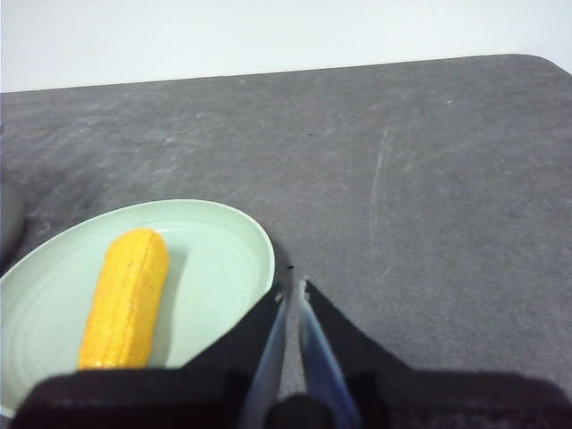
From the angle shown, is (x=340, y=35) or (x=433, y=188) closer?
(x=433, y=188)

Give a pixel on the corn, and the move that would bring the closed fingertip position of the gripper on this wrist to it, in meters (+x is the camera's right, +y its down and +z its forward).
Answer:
(126, 300), offset (-0.102, 0.028, 0.113)

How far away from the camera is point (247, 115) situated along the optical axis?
592mm

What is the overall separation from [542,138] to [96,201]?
0.489 meters

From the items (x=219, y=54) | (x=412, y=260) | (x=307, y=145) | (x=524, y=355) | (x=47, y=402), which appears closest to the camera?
(x=47, y=402)

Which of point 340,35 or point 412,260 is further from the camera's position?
point 340,35

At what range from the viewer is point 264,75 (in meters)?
0.760

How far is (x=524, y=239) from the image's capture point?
31.5 cm

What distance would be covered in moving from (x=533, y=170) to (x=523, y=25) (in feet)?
1.429

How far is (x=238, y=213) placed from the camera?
0.337 metres

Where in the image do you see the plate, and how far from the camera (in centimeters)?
[228, 259], 32.0 centimeters

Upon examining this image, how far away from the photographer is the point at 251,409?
7.3 cm

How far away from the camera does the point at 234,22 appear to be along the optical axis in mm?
725

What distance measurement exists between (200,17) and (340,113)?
0.350m

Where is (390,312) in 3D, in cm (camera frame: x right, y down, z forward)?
(6.5, 6.6, 26.9)

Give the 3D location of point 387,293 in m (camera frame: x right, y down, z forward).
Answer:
(0.066, 0.056, 0.282)

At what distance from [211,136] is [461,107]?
33.6 cm

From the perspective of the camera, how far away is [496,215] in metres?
0.342

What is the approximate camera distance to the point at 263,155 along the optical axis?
48.0 centimetres
